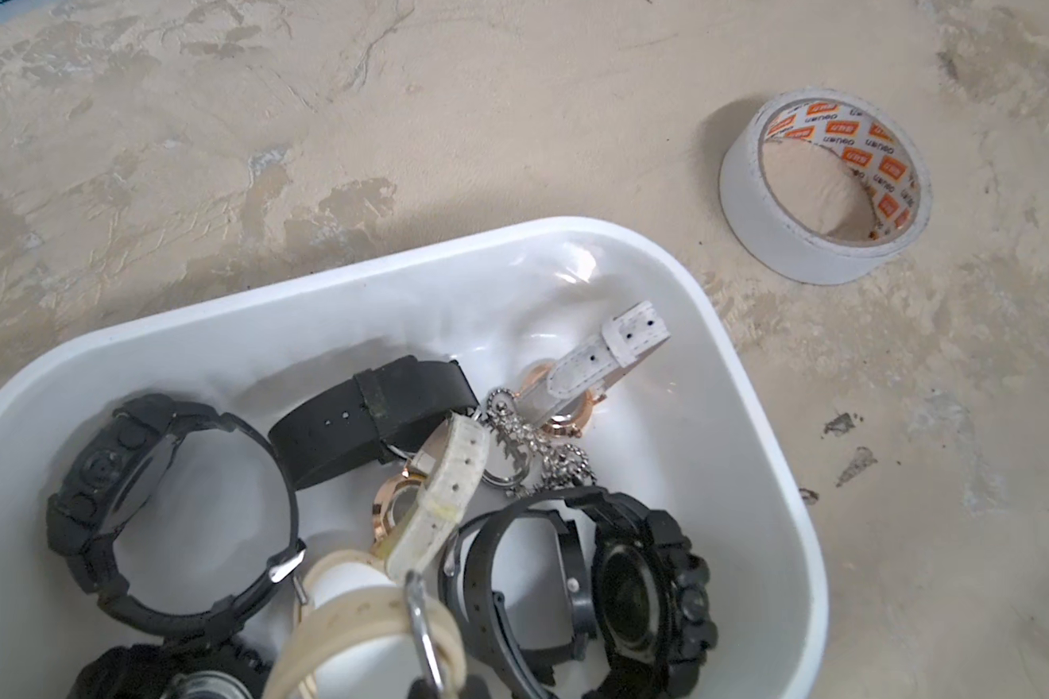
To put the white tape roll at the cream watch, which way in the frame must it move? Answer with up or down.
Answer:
down
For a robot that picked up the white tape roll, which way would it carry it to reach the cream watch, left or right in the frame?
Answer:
left
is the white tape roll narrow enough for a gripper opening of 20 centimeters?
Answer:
Yes
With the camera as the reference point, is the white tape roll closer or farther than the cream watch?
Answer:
farther
